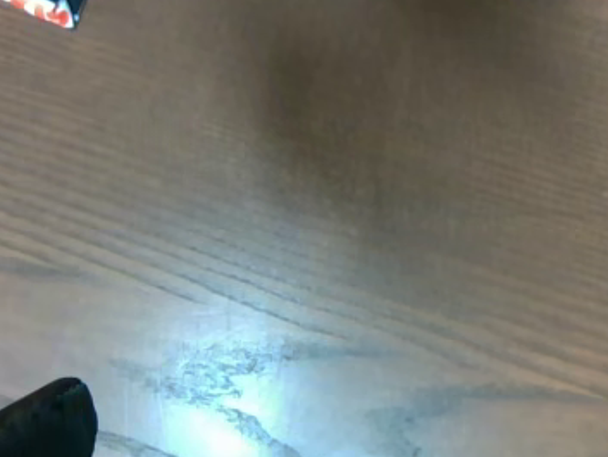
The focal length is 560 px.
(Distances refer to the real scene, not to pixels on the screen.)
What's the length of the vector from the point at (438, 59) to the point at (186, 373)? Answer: About 7.4 inches.
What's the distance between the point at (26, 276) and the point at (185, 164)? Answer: About 3.4 inches.
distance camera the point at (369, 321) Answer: About 10.4 inches.
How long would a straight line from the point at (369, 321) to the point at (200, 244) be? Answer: About 3.4 inches.
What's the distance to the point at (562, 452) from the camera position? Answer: About 10.4 inches.
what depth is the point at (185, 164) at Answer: About 10.3 inches.
